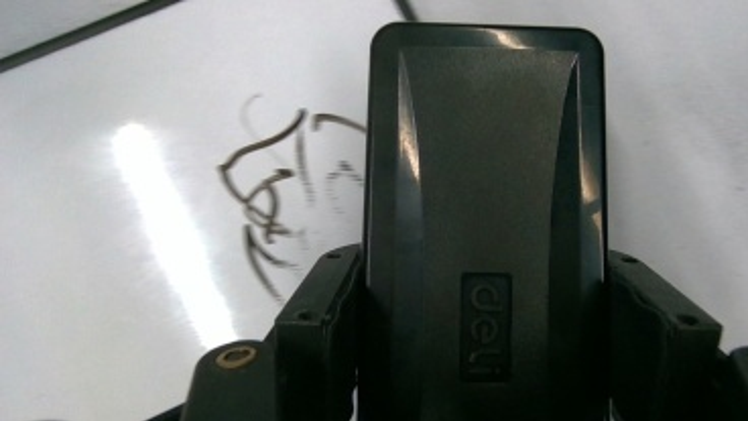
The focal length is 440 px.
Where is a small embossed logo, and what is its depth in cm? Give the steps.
Pixel: (486, 287)
Opposite edges: (484, 381), (487, 273)
Size in the image = √((487 - 484)² + (381 - 273)²) = 108 px
Physical size ≈ 1.8 cm
Depth = focal length × physical size / size in the image = 440 × 1.8 / 108 = 7.3 cm
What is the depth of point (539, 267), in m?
0.077
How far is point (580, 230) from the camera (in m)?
0.078
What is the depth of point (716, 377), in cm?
6.4
